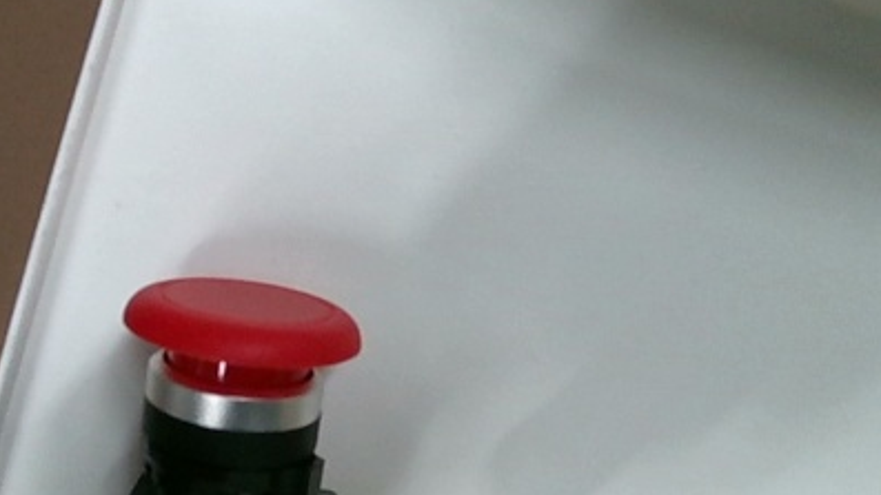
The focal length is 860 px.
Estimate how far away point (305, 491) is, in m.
0.142
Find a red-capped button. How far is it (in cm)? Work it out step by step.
Position in the image: (234, 334)
Opposite edges: (133, 330), (361, 343)
Apparent size = √((361 - 133)² + (343 - 330)²) = 228 px
Real size ≈ 3.5 cm
Depth = focal length × real size / apparent size = 860 × 3.5 / 228 = 13.2 cm
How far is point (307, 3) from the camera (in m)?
0.154
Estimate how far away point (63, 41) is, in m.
0.293
